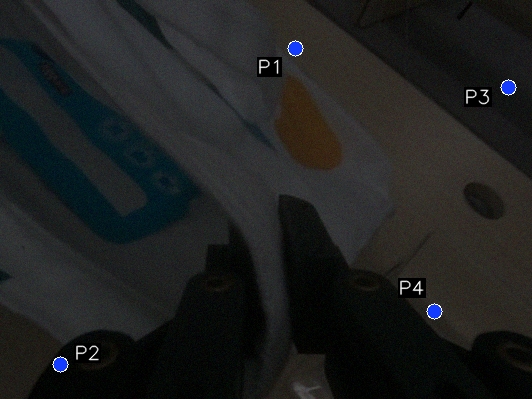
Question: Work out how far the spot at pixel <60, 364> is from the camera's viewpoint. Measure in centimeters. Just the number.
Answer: 5.0

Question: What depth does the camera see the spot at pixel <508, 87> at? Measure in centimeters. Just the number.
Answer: 172.7

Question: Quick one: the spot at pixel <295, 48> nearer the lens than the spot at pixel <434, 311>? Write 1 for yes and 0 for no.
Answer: 0

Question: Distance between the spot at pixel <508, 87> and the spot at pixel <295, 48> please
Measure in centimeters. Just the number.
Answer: 164.2

